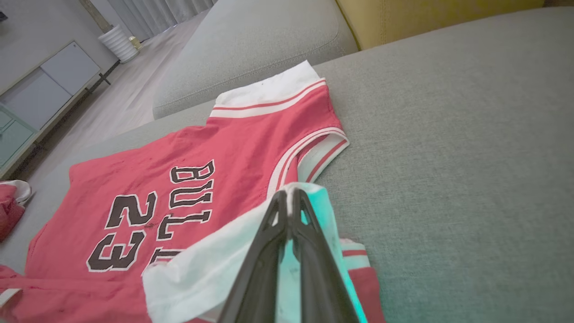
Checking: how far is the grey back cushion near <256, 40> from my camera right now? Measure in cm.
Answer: 52.9cm
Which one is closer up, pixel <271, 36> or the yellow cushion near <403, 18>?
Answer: The yellow cushion near <403, 18>
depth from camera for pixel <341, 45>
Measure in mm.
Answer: 475mm
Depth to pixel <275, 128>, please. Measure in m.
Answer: 0.240m
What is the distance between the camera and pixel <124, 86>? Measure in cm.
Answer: 212.2cm
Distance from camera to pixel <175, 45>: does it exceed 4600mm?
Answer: No
